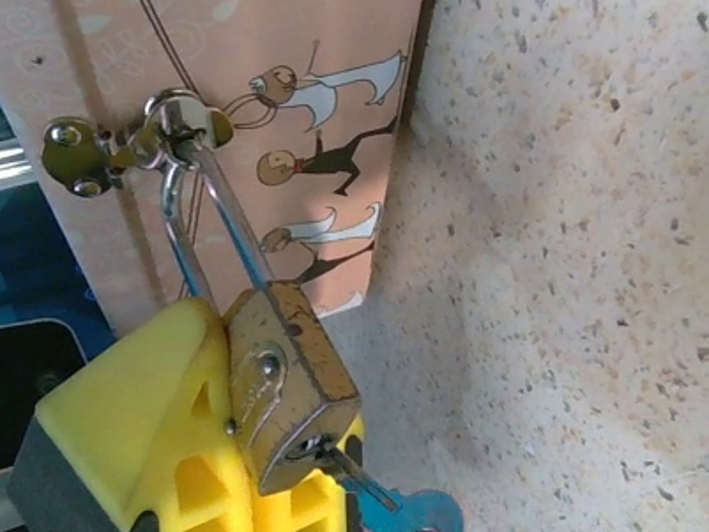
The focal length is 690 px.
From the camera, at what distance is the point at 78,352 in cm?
21.2

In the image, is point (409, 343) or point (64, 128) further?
point (409, 343)

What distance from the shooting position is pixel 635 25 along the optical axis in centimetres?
10.5

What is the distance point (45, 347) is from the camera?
0.208 m

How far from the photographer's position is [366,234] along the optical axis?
0.221 m

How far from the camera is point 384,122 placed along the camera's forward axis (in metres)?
0.182

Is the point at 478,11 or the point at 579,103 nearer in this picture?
the point at 579,103

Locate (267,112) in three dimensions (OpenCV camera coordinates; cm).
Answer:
(-1.9, -3.4, 16.2)

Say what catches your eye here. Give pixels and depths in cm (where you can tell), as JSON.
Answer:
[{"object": "table", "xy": [697, 255], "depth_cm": 10.5}, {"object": "key", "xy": [418, 520]}, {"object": "padlock", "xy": [290, 387], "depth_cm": 11.3}, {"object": "shiny silver shackle", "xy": [228, 228]}, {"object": "pink box", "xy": [60, 60], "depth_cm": 13.0}]

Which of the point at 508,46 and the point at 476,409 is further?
the point at 476,409

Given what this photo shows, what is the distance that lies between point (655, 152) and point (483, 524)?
0.163 m

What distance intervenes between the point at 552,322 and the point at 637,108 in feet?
0.185

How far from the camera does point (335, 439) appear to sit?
0.400ft

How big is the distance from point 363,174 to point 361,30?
0.158 feet

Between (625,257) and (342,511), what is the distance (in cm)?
7.7

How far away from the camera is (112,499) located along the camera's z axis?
0.371 ft

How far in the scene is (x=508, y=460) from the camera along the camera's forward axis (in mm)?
195

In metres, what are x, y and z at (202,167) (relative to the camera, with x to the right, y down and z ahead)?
(-0.030, -0.019, 0.143)
